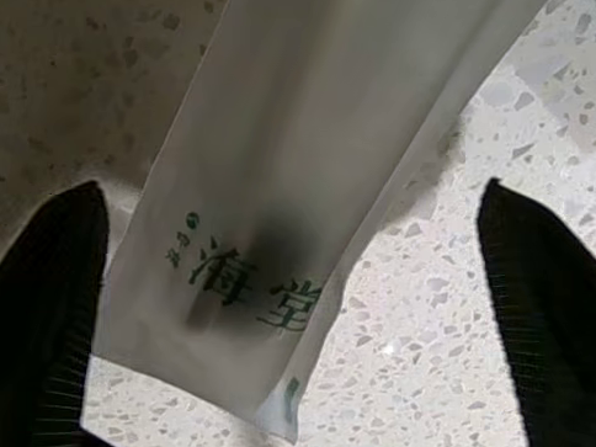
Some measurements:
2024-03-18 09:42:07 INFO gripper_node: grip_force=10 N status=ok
Question: depth from camera for the sachet seen at (352,73)
Answer: The camera is 0.101 m from the sachet seen at (352,73).

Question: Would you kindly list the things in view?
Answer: There is a pale packet with green printed characters, a speckled surface and two black gripper fingers.

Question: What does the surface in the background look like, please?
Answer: Pale with grey speckles

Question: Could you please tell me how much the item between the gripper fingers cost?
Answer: I'm sorry, but the photo doesn't show what it cost.

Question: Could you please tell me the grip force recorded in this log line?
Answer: The recorded grip force is 10 N.

